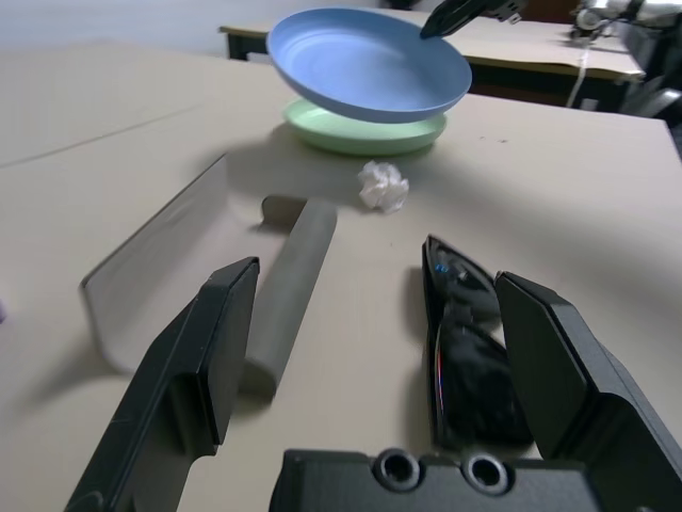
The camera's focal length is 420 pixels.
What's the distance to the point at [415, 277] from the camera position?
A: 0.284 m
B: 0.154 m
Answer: A: 0.284 m
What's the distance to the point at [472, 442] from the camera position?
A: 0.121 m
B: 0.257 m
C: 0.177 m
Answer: C: 0.177 m
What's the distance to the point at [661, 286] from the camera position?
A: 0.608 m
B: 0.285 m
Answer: B: 0.285 m
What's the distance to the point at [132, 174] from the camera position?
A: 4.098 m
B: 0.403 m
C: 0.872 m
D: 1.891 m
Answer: B: 0.403 m
